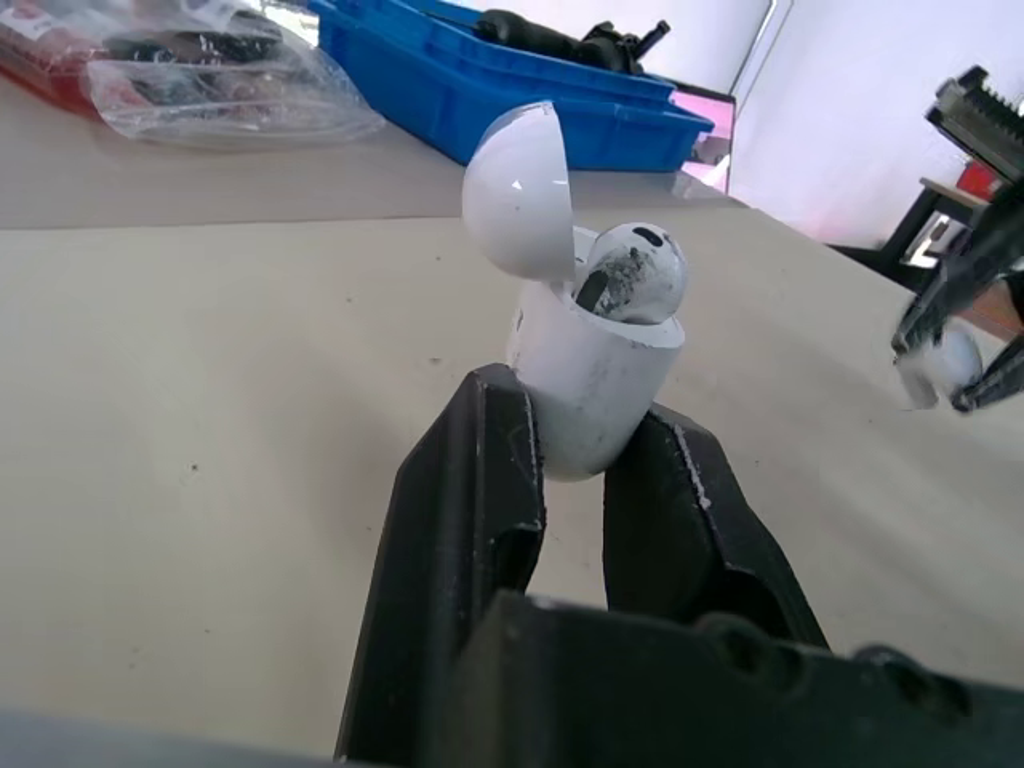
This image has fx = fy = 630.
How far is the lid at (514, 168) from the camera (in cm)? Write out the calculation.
Actual size ≈ 2.0 cm
Endpoints: (512, 110), (520, 275)
Size in the image = √((520 − 512)² + (275 − 110)²) = 165 px
Distance = focal length × actual size ÷ size in the image = 630 × 2.0 ÷ 165 = 7.6 cm
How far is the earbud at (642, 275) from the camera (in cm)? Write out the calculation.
Actual size ≈ 1.2 cm
Endpoints: (587, 257), (683, 289)
Size in the image = √((683 − 587)² + (289 − 257)²) = 101 px
Distance = focal length × actual size ÷ size in the image = 630 × 1.2 ÷ 101 = 7.5 cm
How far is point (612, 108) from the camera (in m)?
0.536
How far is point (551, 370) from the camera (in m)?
0.077
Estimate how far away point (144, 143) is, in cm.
32.9
